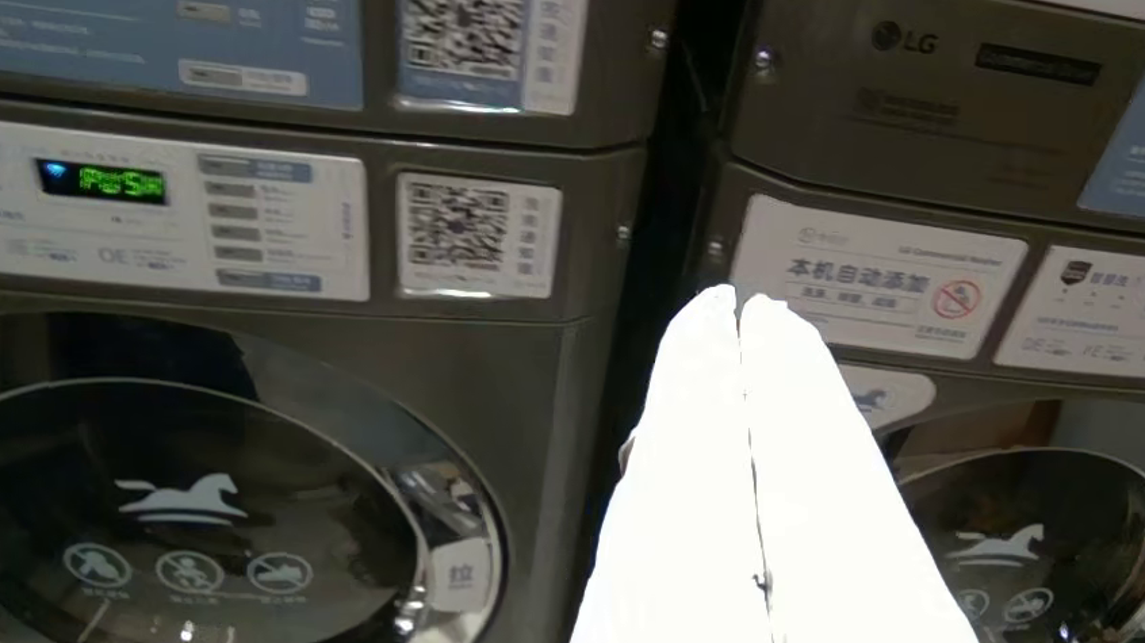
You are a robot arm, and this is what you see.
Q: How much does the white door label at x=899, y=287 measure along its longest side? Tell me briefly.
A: That's around 19.3 cm.
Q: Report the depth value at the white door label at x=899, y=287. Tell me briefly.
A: Around 61.7 cm.
